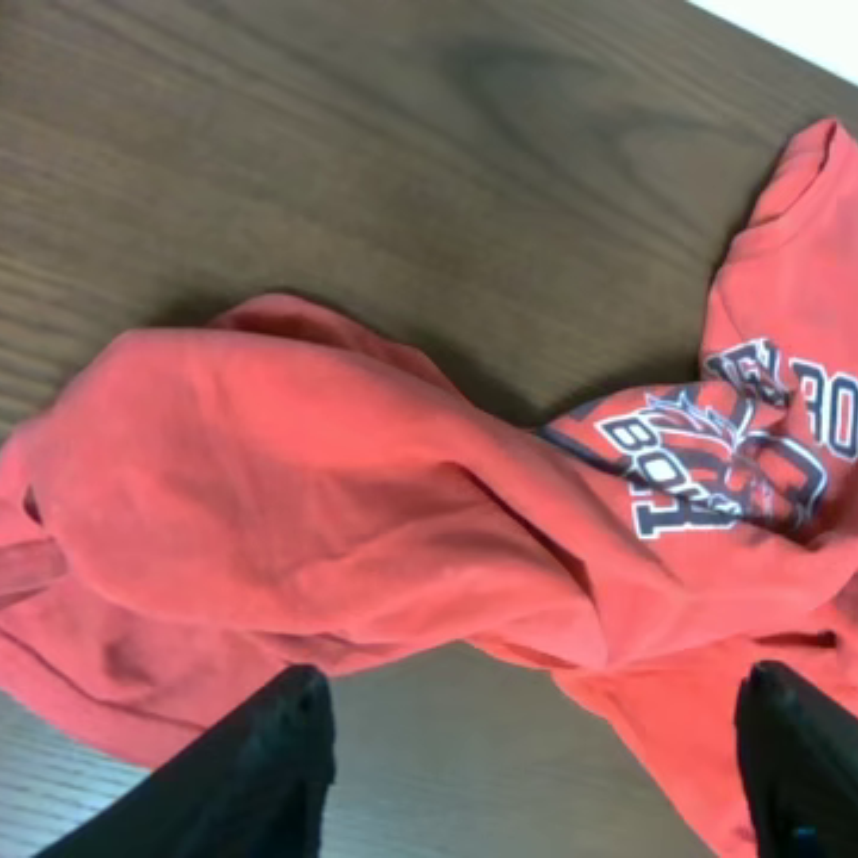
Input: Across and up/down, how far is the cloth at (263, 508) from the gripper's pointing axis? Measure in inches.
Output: 4.3in left; 3.7in down
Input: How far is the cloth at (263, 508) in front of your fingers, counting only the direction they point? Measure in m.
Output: 0.195m
